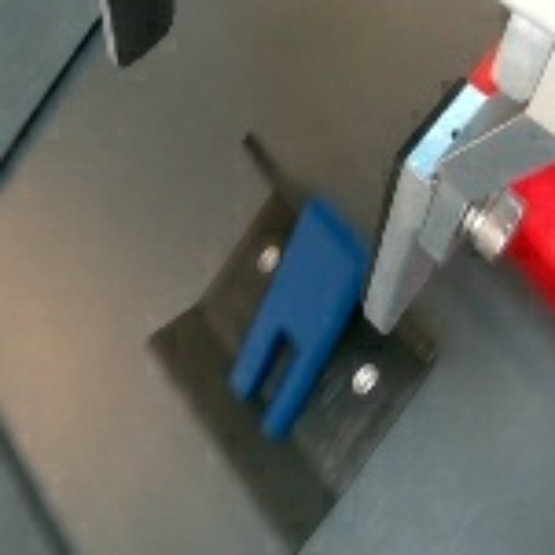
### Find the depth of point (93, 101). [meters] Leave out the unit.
0.399

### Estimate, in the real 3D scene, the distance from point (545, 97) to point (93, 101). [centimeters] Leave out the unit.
35.8

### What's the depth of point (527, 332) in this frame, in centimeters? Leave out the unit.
31.5

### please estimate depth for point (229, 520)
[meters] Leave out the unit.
0.339

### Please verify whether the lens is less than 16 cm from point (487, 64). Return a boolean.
False

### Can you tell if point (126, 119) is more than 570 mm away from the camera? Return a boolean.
False

